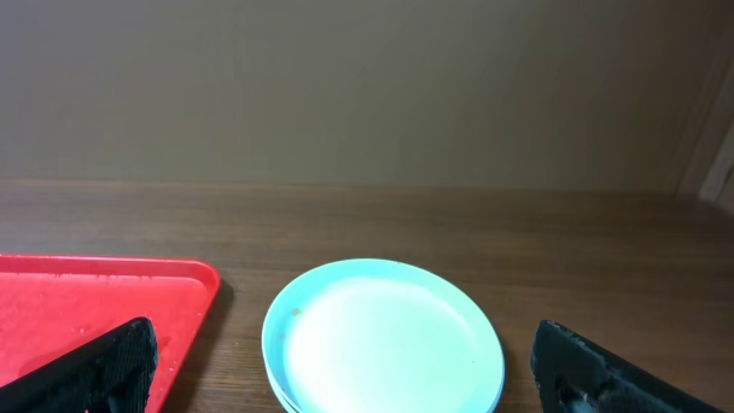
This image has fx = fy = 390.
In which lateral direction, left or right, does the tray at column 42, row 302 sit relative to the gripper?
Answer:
left
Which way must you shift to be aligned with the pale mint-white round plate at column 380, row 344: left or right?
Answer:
right
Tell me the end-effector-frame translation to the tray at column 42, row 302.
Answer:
left by 290 mm, then down by 177 mm, then forward by 220 mm
